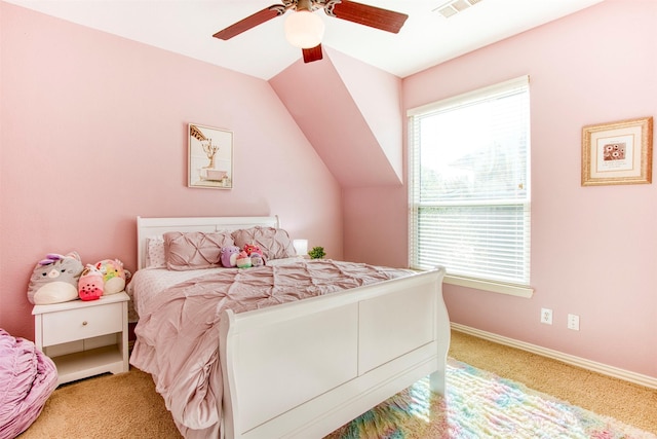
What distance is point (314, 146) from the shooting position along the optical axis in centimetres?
408

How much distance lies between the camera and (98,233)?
2654 millimetres

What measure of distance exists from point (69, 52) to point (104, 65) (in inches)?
8.9

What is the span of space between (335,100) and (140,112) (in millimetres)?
1794

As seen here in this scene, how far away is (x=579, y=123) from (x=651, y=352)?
1.63m

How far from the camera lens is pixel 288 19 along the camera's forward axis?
5.40ft

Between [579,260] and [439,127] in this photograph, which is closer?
[579,260]

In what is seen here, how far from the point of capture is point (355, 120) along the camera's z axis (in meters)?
3.38

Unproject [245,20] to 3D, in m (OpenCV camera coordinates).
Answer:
(-0.48, -1.15, 1.90)

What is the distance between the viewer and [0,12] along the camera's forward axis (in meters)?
2.28

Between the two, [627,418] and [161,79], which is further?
[161,79]

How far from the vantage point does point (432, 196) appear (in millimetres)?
3449

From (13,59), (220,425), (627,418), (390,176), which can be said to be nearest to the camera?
(220,425)

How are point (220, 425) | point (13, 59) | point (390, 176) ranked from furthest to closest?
point (390, 176) → point (13, 59) → point (220, 425)

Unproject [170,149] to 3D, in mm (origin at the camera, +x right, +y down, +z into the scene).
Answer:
(-1454, -644, 3027)

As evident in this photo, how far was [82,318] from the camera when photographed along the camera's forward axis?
224 cm

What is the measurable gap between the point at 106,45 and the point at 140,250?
5.56 feet

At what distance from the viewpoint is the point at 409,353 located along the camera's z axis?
76.3 inches

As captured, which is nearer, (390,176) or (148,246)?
(148,246)

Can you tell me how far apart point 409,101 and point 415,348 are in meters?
2.64

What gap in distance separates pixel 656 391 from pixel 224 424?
8.82 feet

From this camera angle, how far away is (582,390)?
2.14 meters

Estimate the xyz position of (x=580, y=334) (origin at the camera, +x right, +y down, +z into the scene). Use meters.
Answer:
(1.90, 0.87, 2.47)
